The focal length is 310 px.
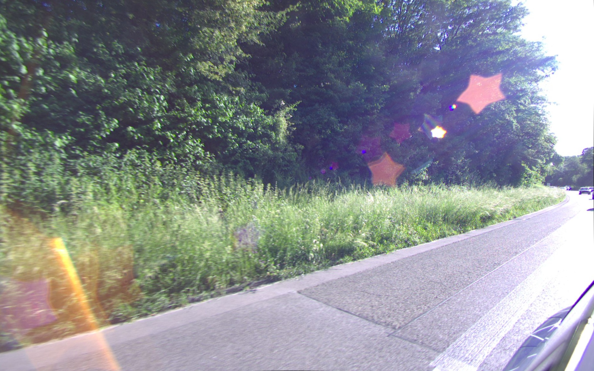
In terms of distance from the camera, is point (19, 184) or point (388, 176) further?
point (388, 176)

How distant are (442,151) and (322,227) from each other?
15963mm

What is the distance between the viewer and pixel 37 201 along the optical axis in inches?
212

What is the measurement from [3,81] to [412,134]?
16.5 metres

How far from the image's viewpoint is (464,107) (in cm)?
2288

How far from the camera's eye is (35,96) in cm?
632

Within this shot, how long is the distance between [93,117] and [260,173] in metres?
4.65

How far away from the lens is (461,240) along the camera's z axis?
866 centimetres

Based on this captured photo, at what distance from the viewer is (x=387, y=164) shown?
46.9ft

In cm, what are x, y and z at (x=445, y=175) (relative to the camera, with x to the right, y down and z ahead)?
(994, -41, 2009)

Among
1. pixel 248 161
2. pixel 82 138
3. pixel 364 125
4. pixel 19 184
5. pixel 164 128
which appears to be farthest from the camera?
pixel 364 125

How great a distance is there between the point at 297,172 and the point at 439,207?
4.96 meters

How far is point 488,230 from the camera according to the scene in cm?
1048

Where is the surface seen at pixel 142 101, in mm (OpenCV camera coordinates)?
(-3626, -1866, 7413)

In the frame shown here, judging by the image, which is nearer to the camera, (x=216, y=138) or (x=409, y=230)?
(x=409, y=230)

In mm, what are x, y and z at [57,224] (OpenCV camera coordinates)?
(-3998, 689, 5202)

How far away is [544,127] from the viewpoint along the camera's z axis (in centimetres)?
3188

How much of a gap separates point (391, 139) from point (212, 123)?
9.22 m

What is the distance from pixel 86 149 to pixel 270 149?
5.26m

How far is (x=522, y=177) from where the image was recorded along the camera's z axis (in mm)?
38106

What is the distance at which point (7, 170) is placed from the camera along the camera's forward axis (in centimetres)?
544

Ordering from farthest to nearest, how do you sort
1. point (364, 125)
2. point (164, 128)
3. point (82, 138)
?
1. point (364, 125)
2. point (164, 128)
3. point (82, 138)

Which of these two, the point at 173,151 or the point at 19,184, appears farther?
the point at 173,151
